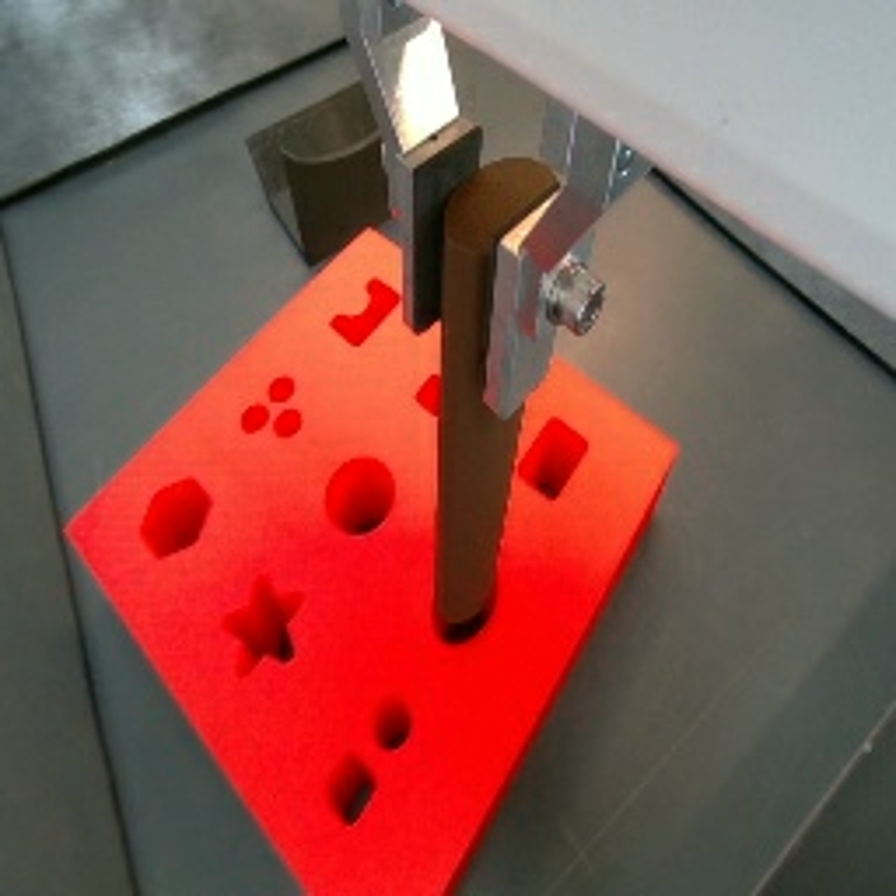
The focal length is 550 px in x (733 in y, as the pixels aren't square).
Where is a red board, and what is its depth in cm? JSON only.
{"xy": [267, 551], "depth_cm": 27.1}
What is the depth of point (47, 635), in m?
0.290
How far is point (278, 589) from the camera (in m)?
0.261
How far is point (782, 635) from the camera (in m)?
0.290
